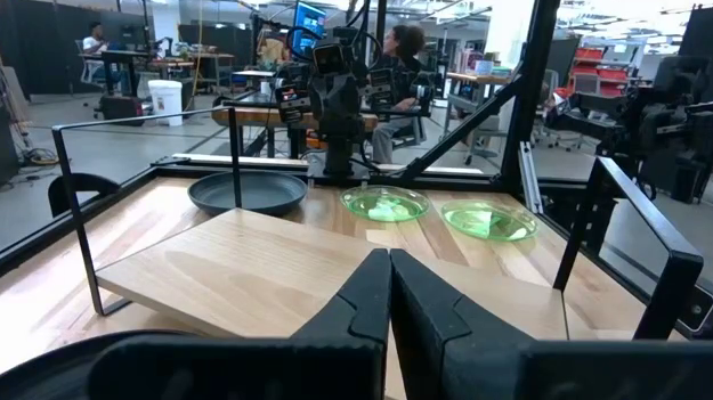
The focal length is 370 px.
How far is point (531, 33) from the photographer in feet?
2.328

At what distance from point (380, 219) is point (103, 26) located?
526.3cm

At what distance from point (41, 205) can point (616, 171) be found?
11.797ft

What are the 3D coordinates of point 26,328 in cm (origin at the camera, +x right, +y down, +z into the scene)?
(-30.7, 12.0, 34.1)

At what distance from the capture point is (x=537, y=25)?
700 millimetres

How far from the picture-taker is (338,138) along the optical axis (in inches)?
29.43

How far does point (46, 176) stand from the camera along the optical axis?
133.07 inches

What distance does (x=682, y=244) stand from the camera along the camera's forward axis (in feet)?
0.519

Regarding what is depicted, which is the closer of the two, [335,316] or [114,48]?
[335,316]

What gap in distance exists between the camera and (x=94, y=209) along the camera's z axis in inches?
22.42

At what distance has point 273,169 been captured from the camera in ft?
2.718

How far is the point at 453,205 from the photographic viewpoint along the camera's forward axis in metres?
0.722

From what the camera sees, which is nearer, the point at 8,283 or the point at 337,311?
the point at 337,311

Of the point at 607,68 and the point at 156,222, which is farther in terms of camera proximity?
the point at 607,68

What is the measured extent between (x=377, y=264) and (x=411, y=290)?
15 millimetres

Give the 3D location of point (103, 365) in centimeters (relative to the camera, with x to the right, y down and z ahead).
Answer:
(-2.3, 1.5, 3.4)

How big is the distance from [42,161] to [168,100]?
143.7cm

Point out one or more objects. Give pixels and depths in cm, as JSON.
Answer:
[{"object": "shelf", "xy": [277, 267], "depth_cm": 37.9}]
